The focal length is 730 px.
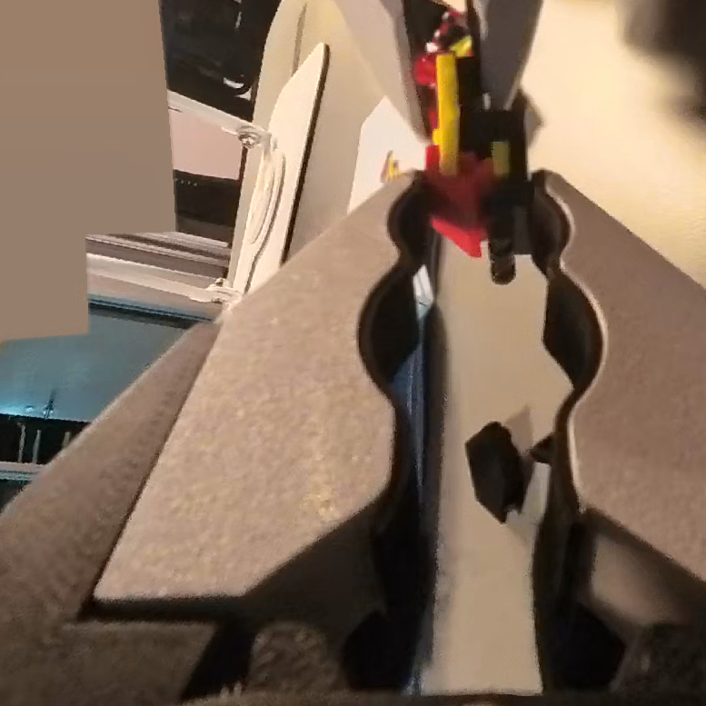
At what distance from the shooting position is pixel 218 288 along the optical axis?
59.4cm

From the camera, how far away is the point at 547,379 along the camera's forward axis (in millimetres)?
184

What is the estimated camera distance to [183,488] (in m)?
0.08

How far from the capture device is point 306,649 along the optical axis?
65mm

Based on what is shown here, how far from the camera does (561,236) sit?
11.4 centimetres

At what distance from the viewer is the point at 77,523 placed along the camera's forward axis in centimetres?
7.9

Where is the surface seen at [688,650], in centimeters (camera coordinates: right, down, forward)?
(2.8, 2.4, 5.9)

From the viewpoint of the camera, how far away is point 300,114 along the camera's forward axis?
0.53m

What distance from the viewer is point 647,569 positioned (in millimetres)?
66

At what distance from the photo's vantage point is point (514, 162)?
5.20 inches
